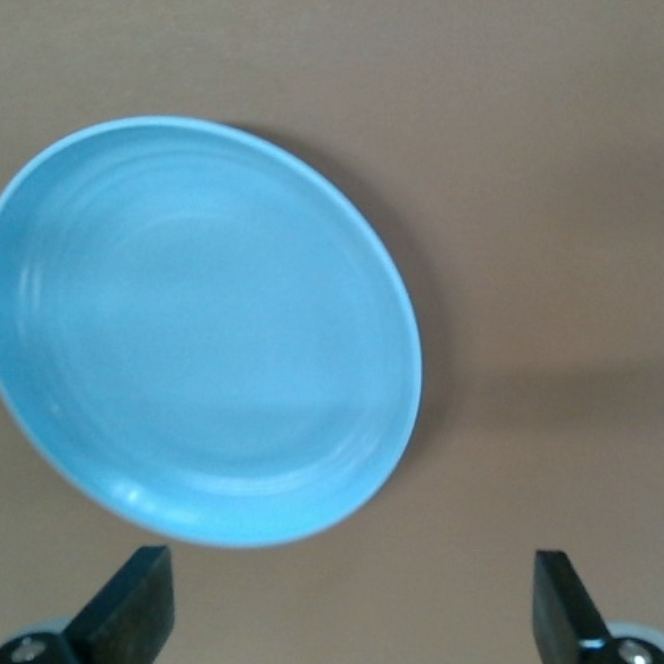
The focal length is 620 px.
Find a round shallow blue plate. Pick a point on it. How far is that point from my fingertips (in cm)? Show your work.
Where the fingertips would meet: pixel (359, 564), depth: about 16.4 cm
Round shallow blue plate: pixel (199, 337), depth: about 28.2 cm
Forward = object depth - fingertip depth = 28.2 - 16.4 = 11.8 cm
Right of the fingertips: about -8.1 cm
Down from the fingertips: about -6.1 cm
Straight-line distance = sqrt(forward^2 + right^2 + down^2) = sqrt(11.8^2 + (-8.1)^2 + (-6.1)^2) = 15.6 cm
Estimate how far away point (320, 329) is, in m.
0.271
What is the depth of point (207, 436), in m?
0.302
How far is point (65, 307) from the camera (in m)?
0.283
